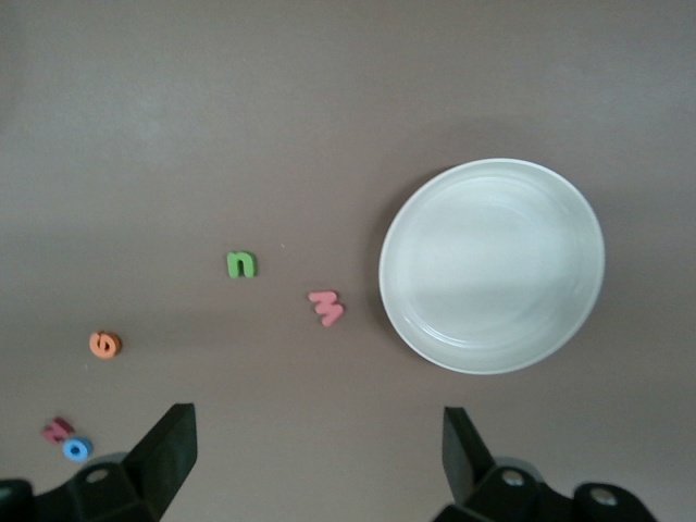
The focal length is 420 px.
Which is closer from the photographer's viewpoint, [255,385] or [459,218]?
[459,218]

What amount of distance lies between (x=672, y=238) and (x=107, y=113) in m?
0.524

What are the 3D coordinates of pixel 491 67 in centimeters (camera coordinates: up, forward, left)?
(16.5, 35.3, -11.9)

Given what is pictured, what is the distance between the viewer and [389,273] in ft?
1.247

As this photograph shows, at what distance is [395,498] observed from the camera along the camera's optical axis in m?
0.461

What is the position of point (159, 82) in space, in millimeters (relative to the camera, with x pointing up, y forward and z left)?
(155, 357, 164)

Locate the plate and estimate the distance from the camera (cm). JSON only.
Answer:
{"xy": [493, 265], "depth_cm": 39.1}

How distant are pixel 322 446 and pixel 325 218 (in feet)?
0.800

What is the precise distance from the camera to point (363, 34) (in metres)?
0.347

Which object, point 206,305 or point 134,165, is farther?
point 206,305

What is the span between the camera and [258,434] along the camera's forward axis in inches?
17.41

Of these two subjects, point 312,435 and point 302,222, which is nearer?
point 302,222

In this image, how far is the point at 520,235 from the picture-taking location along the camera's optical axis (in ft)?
1.256

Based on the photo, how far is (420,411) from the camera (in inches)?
17.10

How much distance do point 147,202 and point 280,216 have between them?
0.122m

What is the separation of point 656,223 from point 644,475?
0.910ft

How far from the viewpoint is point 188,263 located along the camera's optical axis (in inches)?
15.61

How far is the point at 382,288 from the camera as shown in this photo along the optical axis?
1.231 feet
